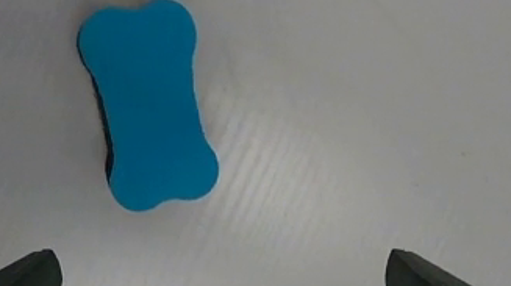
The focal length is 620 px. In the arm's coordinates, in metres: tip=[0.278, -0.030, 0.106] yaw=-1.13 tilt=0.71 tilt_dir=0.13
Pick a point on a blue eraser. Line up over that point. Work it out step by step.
Blue eraser: pixel (138, 52)
Spot straight below the gripper: (168, 196)
Error right in the image ≈ -0.009 m
Error up in the image ≈ 0.051 m
Image right, in the arm's axes = (cos(yaw), sin(yaw)) = (cos(-1.13), sin(-1.13)) = (0.427, -0.904)
Image up, in the arm's axes = (-sin(yaw), cos(yaw)) = (0.904, 0.427)
Move = error right × image right + error up × image up = -0.009 × (0.427, -0.904) + 0.051 × (0.904, 0.427) = (0.042, 0.030) m
Target = tip + move = (0.278, -0.030) + (0.042, 0.030) = (0.320, 0.000) m
Distance to move = √(0.042² + 0.030²) = 0.052 m
Lined up before the move (within 0.02 m)? 0.052 ≥ 0.02, so no
